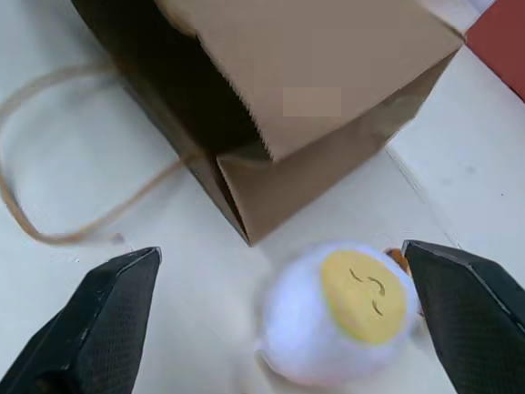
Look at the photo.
Would the white egg-shaped plush toy at pixel (341, 305) go between two walls 30 millimeters apart?
No
So how far away from us is the white egg-shaped plush toy at pixel (341, 305) in this picture? Reply in plain English.
155 millimeters.
